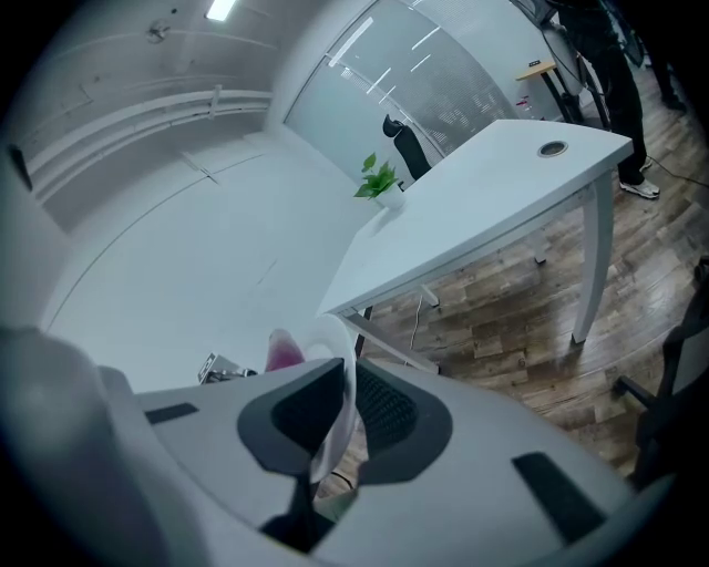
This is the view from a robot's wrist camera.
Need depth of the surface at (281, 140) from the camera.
2.01 m
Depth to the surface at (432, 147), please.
1.66 m
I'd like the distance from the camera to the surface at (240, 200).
1.34 m
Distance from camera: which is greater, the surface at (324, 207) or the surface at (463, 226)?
the surface at (324, 207)
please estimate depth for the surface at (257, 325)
1.07 m
